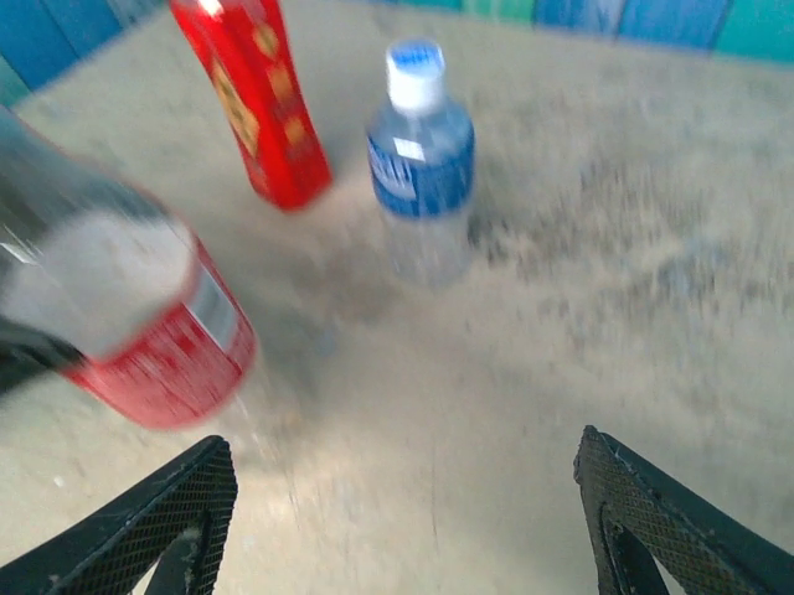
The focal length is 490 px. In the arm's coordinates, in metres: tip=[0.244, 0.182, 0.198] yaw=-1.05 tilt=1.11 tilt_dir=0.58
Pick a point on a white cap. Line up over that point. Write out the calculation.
White cap: at (414, 61)
Going straight down, the gripper lands at: (449, 572)
Offset right in the picture ≈ 0.002 m
Offset up in the picture ≈ 0.212 m
Picture right, in the arm's axes = (cos(yaw), sin(yaw)) = (cos(-1.05), sin(-1.05)) = (0.498, -0.867)
Picture up, in the arm's axes = (-sin(yaw), cos(yaw)) = (0.867, 0.498)
Move = offset right × picture right + offset up × picture up = 0.002 × (0.498, -0.867) + 0.212 × (0.867, 0.498) = (0.185, 0.104) m
New position = tip + move = (0.244, 0.182) + (0.185, 0.104) = (0.429, 0.286) m
Length of the move = √(0.185² + 0.104²) = 0.212 m
Lined up before the move (within 0.02 m)? 0.212 ≥ 0.02, so no
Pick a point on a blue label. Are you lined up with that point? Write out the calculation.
Blue label: at (414, 189)
Going straight down, the gripper lands at: (449, 572)
Offset right in the picture ≈ -0.006 m
Offset up in the picture ≈ 0.185 m
Picture right, in the arm's axes = (cos(yaw), sin(yaw)) = (cos(-1.05), sin(-1.05)) = (0.498, -0.867)
Picture up, in the arm's axes = (-sin(yaw), cos(yaw)) = (0.867, 0.498)
Move = offset right × picture right + offset up × picture up = -0.006 × (0.498, -0.867) + 0.185 × (0.867, 0.498) = (0.157, 0.097) m
New position = tip + move = (0.244, 0.182) + (0.157, 0.097) = (0.401, 0.279) m
Length of the move = √(0.157² + 0.097²) = 0.185 m
Lined up (within 0.02 m)? 0.185 ≥ 0.02, so no
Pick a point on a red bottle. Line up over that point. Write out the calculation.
Red bottle: at (236, 36)
Going straight down, the gripper lands at: (449, 572)
Offset right in the picture ≈ -0.108 m
Offset up in the picture ≈ 0.273 m
Picture right, in the arm's axes = (cos(yaw), sin(yaw)) = (cos(-1.05), sin(-1.05)) = (0.498, -0.867)
Picture up, in the arm's axes = (-sin(yaw), cos(yaw)) = (0.867, 0.498)
Move = offset right × picture right + offset up × picture up = -0.108 × (0.498, -0.867) + 0.273 × (0.867, 0.498) = (0.183, 0.230) m
New position = tip + move = (0.244, 0.182) + (0.183, 0.230) = (0.427, 0.412) m
Length of the move = √(0.183² + 0.230²) = 0.294 m
Lined up before the move (within 0.02 m)? 0.294 ≥ 0.02, so no
